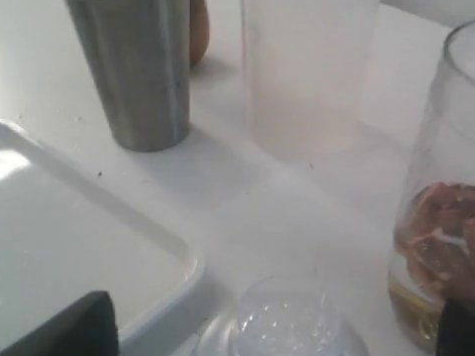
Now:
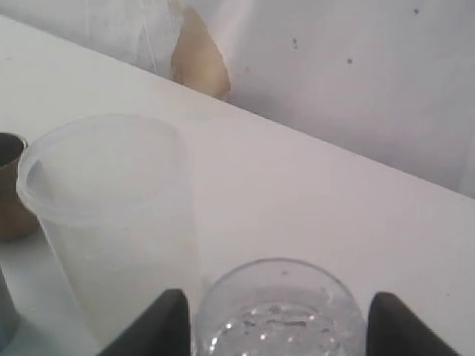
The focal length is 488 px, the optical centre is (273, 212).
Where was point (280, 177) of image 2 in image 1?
[409, 59]
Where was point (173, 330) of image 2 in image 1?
on the gripper
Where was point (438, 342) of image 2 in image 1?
on the gripper
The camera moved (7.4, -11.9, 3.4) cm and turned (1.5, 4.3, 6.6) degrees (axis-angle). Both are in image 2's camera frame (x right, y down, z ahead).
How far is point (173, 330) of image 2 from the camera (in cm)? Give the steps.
Match in image 1: it moves with the camera, so can't triangulate
Estimated depth ≈ 10.1 cm
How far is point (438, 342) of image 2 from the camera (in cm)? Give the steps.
Match in image 1: it moves with the camera, so can't triangulate
Estimated depth ≈ 9.3 cm
